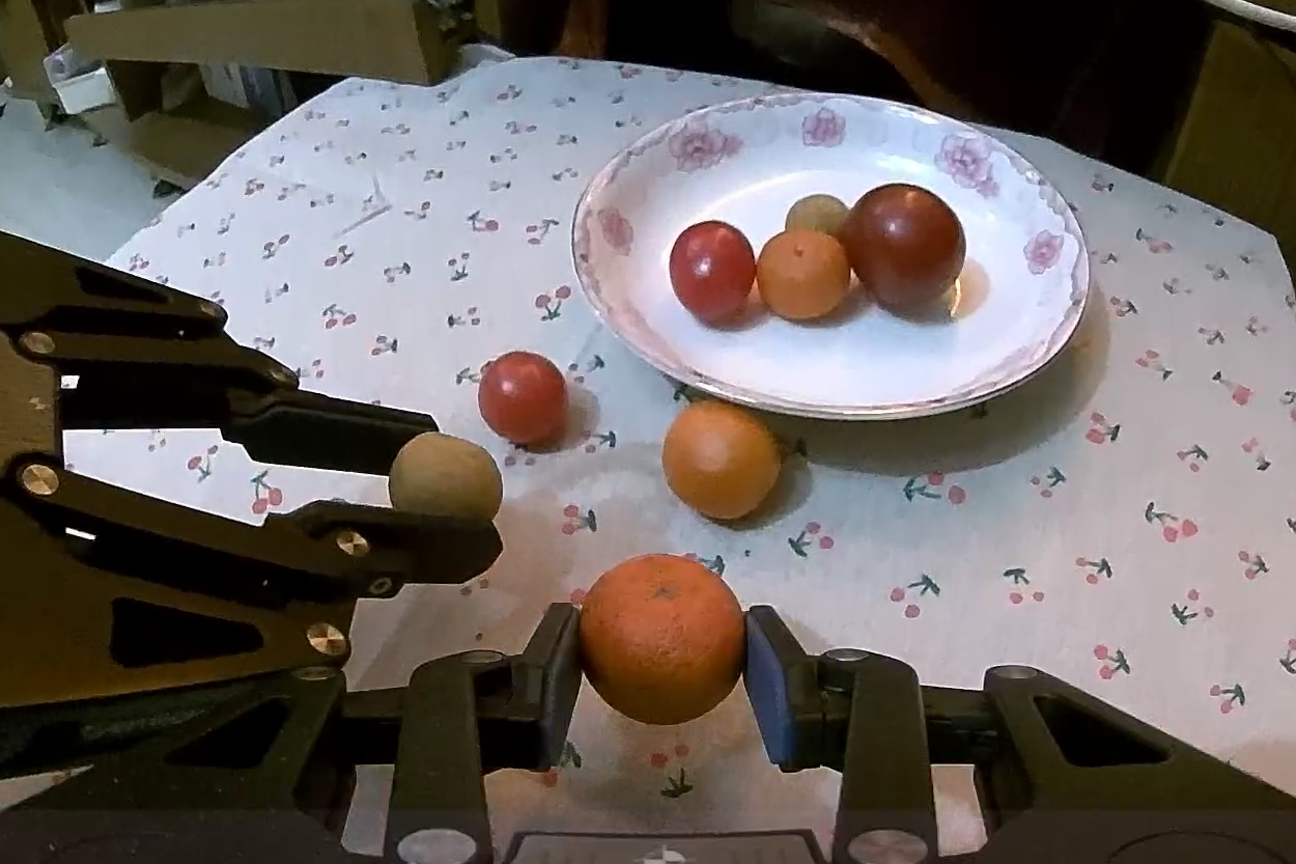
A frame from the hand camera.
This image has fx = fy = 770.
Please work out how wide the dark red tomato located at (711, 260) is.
Around 29mm.
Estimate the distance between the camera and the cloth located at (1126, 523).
Around 205mm.
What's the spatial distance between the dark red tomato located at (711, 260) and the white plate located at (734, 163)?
Around 85mm.
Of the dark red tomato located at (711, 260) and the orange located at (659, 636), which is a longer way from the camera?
The dark red tomato.
